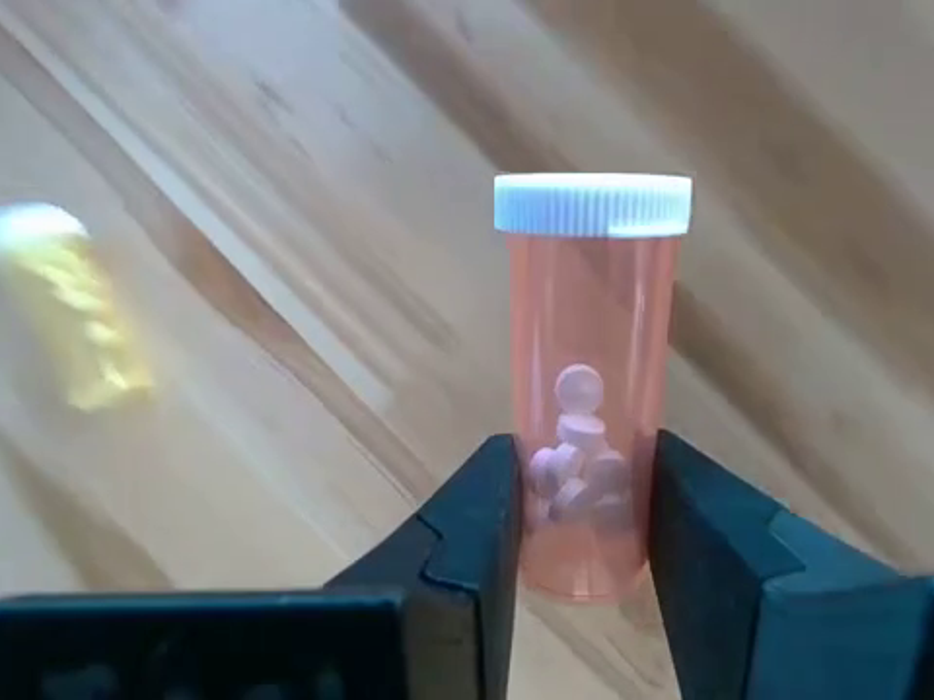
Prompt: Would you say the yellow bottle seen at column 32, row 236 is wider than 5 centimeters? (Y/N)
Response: N

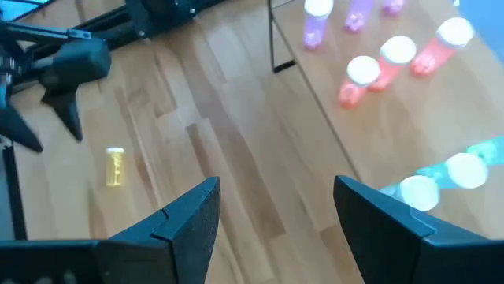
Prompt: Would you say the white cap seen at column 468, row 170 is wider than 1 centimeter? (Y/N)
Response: Y

